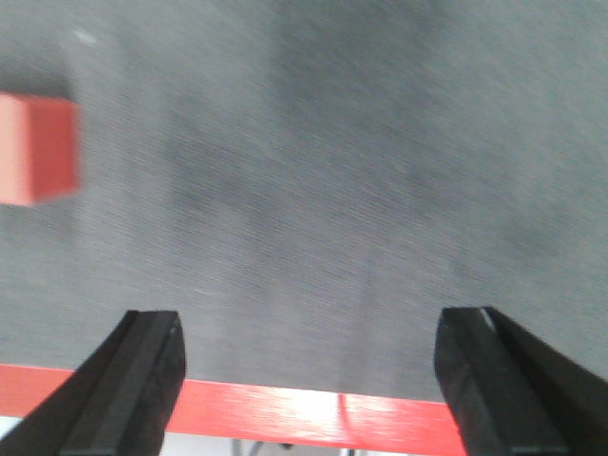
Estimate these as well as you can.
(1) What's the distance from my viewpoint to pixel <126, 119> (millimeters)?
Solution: Somewhere near 181 millimetres.
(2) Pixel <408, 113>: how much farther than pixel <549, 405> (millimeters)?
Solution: Around 91 millimetres, I think.
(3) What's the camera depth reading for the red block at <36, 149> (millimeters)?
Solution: Maybe 164 millimetres.
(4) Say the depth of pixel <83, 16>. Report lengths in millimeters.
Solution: Somewhere near 174 millimetres.
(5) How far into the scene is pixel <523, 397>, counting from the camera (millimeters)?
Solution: About 83 millimetres from the camera.
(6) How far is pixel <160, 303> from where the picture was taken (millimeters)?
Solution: Roughly 196 millimetres from the viewpoint.
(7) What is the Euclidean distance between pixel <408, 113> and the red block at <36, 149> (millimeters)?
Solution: About 132 millimetres.
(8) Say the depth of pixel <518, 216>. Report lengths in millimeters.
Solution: Somewhere near 175 millimetres.
